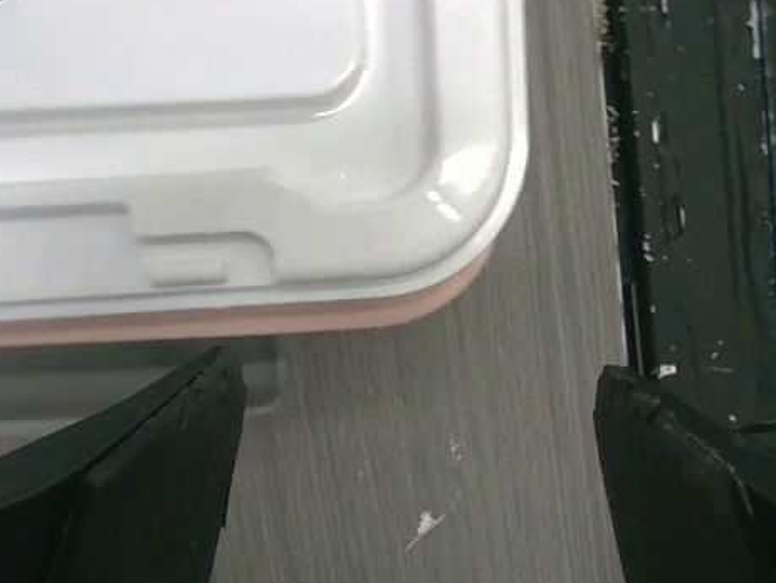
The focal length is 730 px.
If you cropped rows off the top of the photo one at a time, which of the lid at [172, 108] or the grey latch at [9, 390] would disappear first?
The lid.

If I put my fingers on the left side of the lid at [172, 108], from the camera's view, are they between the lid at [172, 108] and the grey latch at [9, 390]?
Yes.

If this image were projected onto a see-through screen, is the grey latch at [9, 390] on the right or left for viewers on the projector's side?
Left.

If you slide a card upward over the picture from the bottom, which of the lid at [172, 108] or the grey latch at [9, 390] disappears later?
The lid.

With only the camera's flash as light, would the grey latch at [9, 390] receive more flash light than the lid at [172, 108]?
No.

